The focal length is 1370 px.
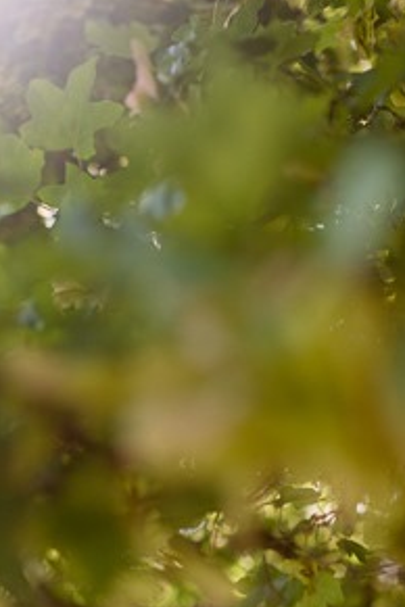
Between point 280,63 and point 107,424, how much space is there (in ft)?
4.35

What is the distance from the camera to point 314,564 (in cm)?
199

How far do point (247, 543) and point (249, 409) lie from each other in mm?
1244

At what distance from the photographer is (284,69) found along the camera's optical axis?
204cm

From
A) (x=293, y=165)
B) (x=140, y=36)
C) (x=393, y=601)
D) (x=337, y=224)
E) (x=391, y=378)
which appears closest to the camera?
(x=391, y=378)

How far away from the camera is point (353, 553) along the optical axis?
6.83 ft

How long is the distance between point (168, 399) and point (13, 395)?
0.14 m

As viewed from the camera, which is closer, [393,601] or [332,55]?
[332,55]

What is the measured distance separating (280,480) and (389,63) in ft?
1.50

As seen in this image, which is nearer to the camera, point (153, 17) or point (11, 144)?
point (11, 144)

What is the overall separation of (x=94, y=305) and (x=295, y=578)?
1.23m

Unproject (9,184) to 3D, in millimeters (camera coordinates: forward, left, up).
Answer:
(1185, 167, 103)

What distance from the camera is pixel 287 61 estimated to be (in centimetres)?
200

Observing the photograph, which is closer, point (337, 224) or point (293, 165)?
point (337, 224)

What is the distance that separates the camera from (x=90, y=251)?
1.95ft

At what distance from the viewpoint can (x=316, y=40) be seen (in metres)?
2.15

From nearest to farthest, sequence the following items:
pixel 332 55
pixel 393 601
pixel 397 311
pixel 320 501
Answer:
1. pixel 397 311
2. pixel 320 501
3. pixel 332 55
4. pixel 393 601

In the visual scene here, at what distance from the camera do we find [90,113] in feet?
4.09

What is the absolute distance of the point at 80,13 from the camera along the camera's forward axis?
3247mm

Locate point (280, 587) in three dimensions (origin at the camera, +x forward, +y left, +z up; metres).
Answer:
(1.98, -0.11, -0.41)

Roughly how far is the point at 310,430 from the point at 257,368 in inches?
1.2

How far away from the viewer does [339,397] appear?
50 centimetres

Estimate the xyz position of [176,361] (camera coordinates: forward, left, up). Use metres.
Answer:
(0.52, 0.01, -0.02)
